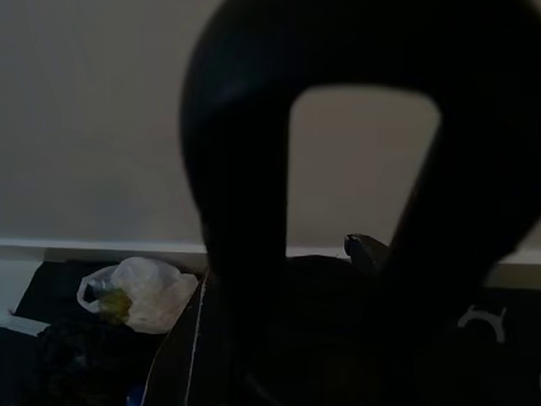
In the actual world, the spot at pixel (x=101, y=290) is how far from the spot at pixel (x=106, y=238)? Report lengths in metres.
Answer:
about 0.097 metres
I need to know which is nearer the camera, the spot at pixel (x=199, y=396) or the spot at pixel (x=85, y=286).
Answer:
the spot at pixel (x=199, y=396)
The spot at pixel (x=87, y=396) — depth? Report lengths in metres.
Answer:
about 0.826 metres
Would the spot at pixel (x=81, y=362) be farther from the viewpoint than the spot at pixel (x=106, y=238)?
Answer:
no
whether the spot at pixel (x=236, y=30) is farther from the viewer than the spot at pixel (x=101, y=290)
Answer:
no
